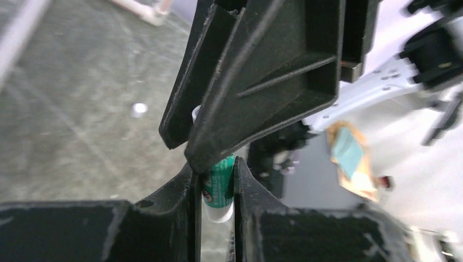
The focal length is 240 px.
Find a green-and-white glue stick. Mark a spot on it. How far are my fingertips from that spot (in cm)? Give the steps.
Where the fingertips would meet: at (221, 160), depth: about 14.9 cm
Green-and-white glue stick: at (217, 180), depth: about 10.0 cm
Forward = object depth - fingertip depth = 10.0 - 14.9 = -4.9 cm
Right of the fingertips: about 0.0 cm
Down from the fingertips: about 0.3 cm
Straight-line distance = sqrt(forward^2 + right^2 + down^2) = sqrt((-4.9)^2 + 0.0^2 + 0.3^2) = 4.9 cm
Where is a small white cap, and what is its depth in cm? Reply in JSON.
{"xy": [138, 107], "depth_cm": 42.1}
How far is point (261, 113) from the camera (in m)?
0.112
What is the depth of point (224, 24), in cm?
10.8
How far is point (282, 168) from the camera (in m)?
0.612
